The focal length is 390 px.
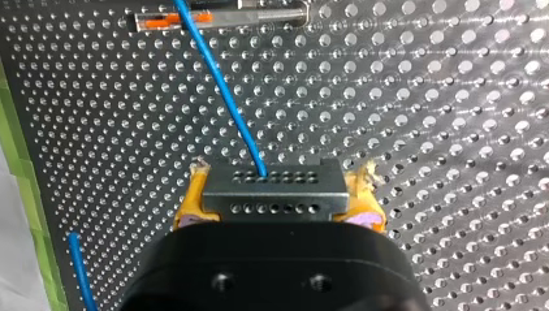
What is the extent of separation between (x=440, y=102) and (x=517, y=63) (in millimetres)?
52

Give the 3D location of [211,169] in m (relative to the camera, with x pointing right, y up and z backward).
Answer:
(-0.020, -0.004, -0.122)

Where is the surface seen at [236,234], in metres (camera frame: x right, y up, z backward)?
(-0.008, -0.017, -0.085)

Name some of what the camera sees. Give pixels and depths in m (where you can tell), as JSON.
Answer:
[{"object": "metal bracket", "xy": [220, 17]}, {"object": "grey connector", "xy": [272, 190], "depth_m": 0.111}, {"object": "blue cable", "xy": [220, 82]}]

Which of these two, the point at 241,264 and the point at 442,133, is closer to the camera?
the point at 241,264

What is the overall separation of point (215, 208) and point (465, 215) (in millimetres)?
256

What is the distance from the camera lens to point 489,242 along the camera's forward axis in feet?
0.996

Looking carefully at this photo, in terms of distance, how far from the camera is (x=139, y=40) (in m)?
0.378

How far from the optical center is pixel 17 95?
1.567 ft

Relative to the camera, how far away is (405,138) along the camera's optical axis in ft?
0.999

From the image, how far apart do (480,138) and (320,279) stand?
25.4 cm

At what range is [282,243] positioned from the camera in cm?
8.3

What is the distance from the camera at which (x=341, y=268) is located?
0.249 ft

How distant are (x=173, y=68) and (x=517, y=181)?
301mm

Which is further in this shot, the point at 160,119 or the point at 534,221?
the point at 160,119

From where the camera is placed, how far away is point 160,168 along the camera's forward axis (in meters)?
0.419

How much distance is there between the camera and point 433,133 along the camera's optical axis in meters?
0.295
